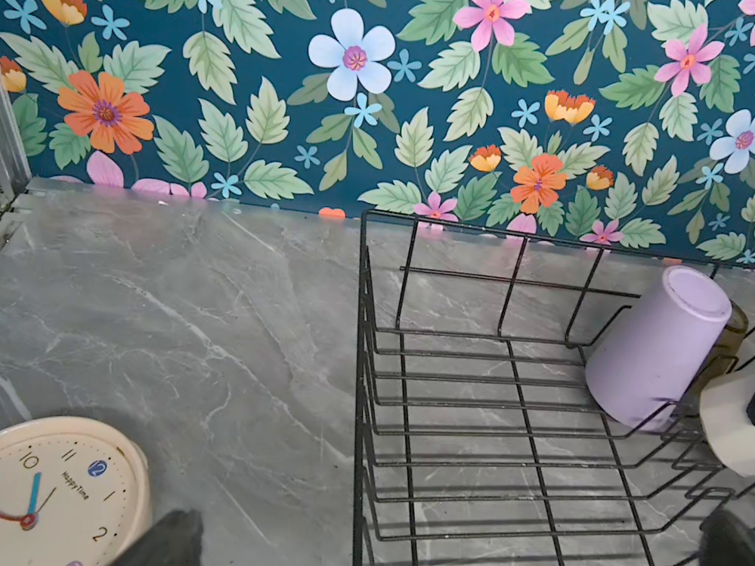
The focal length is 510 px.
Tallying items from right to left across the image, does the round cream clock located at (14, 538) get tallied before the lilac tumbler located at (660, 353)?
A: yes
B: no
B
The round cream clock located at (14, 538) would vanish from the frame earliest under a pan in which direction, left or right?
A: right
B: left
A
